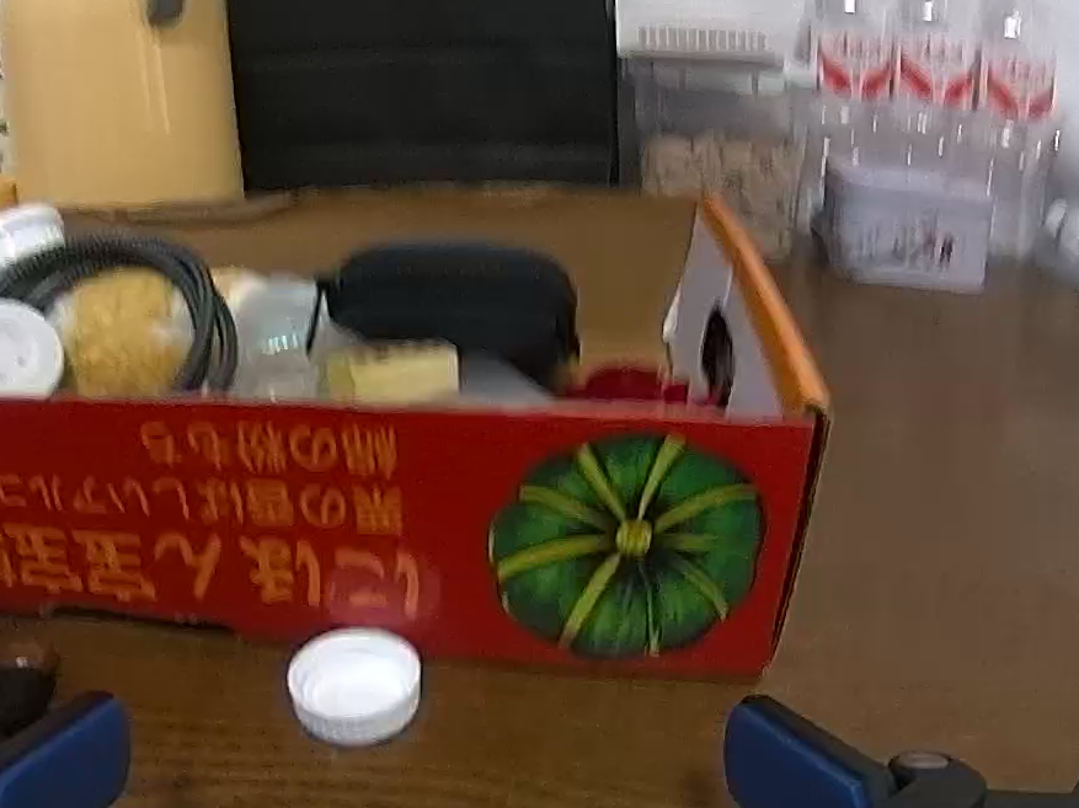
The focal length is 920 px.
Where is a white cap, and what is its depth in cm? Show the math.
Pixel: (354, 685)
Edges: (286, 688), (422, 688)
Size in the image = 422 - 286 = 136 px
True size: about 3.1 cm
Depth = focal length * true size / size in the image = 920 * 3.1 / 136 = 21.0 cm
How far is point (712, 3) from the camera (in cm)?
56.3
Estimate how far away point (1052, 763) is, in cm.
17.1
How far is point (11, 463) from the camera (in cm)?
20.8
